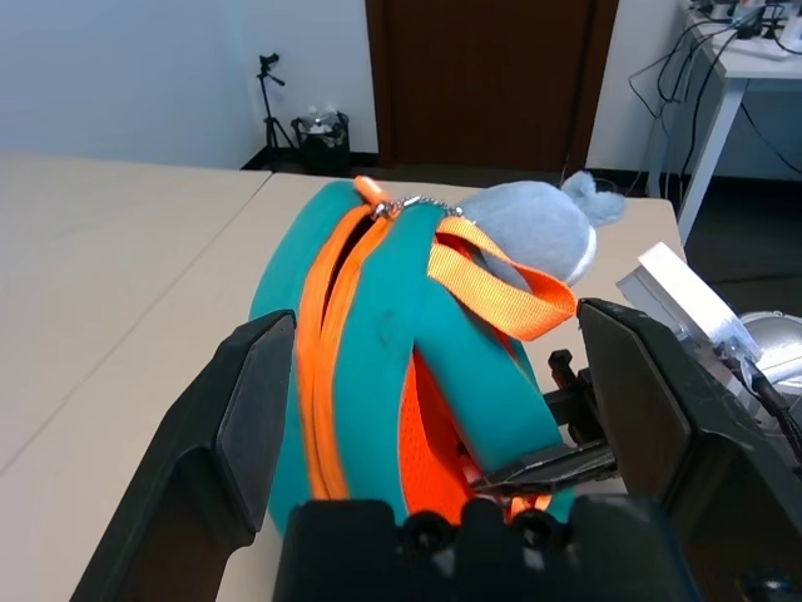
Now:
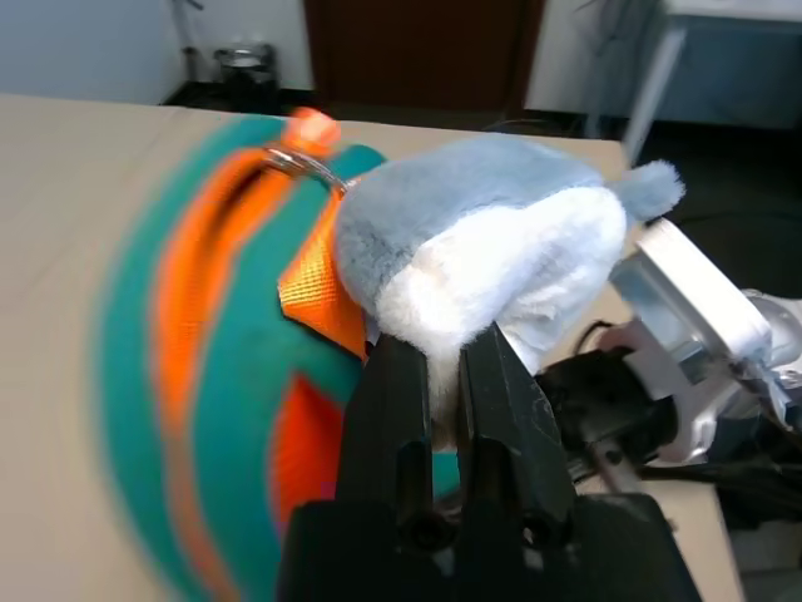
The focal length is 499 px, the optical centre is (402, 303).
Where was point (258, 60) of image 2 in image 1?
[330, 127]
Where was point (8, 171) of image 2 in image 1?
[128, 219]
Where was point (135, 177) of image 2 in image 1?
[228, 224]
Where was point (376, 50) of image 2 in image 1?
[440, 117]
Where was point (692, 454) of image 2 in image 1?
hidden
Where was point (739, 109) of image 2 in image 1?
out of view
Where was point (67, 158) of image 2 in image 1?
[173, 209]
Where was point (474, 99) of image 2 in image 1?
[533, 160]
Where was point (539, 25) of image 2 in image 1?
[596, 90]
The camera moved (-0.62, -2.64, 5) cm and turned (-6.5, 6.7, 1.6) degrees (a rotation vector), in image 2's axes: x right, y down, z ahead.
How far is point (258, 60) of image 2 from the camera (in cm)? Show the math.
Same point in image 1: (330, 127)
Lens distortion: small
Without the rotation = (330, 127) rotated by (6.5, -6.7, -1.6) degrees = (258, 58)
Parallax in y = 58 - 60 = -2 px, too small to triangulate
Depth by eye ~ 210.6 cm
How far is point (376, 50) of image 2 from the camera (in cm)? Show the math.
Same point in image 1: (440, 117)
Lens distortion: small
Without the rotation = (440, 117) rotated by (6.5, -6.7, -1.6) degrees = (376, 49)
Parallax in y = 49 - 50 = -1 px, too small to triangulate
Depth by eye ~ 209.3 cm
